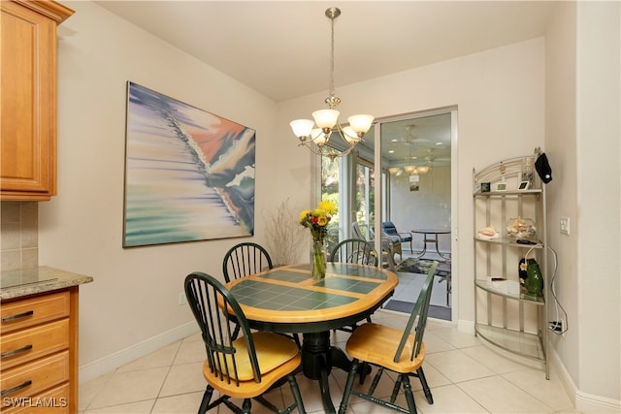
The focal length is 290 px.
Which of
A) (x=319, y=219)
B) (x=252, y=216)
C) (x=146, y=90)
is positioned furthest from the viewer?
(x=252, y=216)

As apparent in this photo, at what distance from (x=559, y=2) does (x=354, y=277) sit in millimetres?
2533

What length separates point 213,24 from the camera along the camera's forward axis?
2.44 metres

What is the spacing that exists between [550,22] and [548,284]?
2.12 metres

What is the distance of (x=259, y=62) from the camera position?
3074 millimetres

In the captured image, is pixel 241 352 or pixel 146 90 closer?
pixel 241 352

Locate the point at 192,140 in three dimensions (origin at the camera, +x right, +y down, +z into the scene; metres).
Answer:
(-1.18, -0.67, 2.86)

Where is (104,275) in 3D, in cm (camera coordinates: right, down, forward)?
(-159, 53, 222)

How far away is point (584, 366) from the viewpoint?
1.73m

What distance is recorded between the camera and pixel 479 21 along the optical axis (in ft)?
7.89

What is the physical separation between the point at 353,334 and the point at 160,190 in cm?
202

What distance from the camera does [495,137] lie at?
2.80 m

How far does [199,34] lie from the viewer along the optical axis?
257 cm

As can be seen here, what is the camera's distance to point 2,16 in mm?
1474

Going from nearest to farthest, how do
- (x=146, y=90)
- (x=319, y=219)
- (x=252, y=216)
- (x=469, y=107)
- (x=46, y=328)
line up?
(x=46, y=328)
(x=319, y=219)
(x=146, y=90)
(x=469, y=107)
(x=252, y=216)

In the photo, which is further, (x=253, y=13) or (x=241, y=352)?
(x=253, y=13)

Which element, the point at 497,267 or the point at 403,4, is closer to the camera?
the point at 403,4

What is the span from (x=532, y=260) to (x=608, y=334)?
29.1 inches

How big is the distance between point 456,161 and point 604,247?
5.03ft

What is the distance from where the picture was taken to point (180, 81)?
280 centimetres

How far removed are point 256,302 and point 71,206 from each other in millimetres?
1542

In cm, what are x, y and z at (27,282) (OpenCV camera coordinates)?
(-142, 38, 144)

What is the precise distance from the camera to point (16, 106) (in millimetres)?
1527
